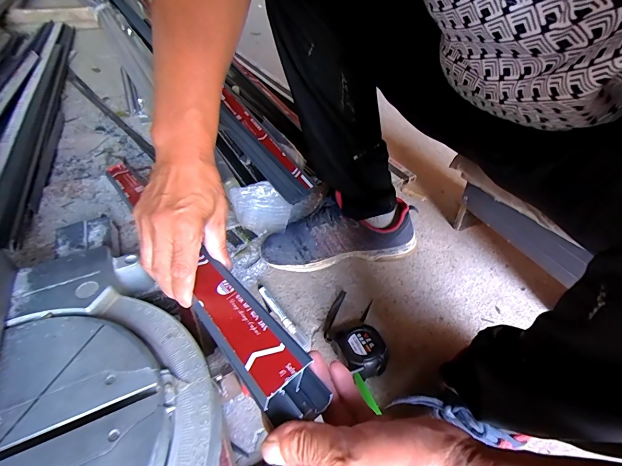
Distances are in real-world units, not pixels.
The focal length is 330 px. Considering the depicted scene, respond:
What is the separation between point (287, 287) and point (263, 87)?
2.269 ft

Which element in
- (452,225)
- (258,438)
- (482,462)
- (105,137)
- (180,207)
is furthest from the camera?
(105,137)

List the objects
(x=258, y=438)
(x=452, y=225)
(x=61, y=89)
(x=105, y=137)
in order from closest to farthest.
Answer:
(x=258, y=438) → (x=452, y=225) → (x=105, y=137) → (x=61, y=89)

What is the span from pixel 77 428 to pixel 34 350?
11.3cm

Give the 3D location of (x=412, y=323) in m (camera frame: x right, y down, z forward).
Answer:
(0.160, 0.143, 0.522)

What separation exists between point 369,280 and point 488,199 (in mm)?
244

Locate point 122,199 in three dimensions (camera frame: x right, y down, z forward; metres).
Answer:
(-0.382, -0.068, 0.667)

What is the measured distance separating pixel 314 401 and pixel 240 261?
1.244ft

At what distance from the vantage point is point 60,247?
0.499 m

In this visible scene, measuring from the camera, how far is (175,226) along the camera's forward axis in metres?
0.316

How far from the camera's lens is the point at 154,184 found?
341 mm

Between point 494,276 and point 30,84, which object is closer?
point 494,276

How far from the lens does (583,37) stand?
0.501 ft

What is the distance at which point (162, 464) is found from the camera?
304mm

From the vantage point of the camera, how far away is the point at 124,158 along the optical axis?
824 millimetres

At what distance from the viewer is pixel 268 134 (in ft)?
2.501

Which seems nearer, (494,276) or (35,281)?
(35,281)

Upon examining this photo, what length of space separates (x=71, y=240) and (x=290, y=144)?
0.433m

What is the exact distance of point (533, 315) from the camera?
53.6 centimetres

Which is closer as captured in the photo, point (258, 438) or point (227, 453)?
point (227, 453)

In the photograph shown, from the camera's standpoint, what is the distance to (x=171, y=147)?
335 mm

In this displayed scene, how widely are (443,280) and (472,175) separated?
187mm

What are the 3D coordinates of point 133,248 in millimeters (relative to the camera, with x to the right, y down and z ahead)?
(-314, 27, 582)
